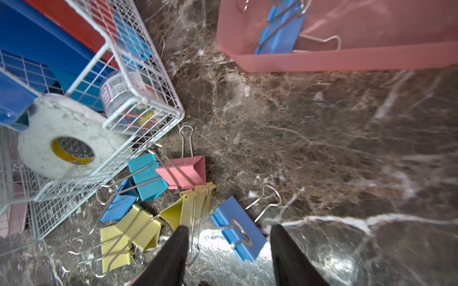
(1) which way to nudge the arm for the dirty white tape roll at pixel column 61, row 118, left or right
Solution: The answer is left.
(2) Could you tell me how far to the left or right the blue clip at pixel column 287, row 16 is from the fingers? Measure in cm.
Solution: Best guess: 5.6 cm right.
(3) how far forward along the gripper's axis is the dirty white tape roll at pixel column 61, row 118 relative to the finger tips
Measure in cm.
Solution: The dirty white tape roll at pixel column 61, row 118: 9.2 cm.
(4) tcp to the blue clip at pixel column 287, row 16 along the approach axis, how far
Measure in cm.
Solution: The blue clip at pixel column 287, row 16: 12.9 cm.
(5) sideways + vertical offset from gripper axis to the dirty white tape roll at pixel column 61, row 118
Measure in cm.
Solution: In the gripper's own frame, pointing the fingers straight at the dirty white tape roll at pixel column 61, row 118 calls for a shift of 17.0 cm left and 3.7 cm up.
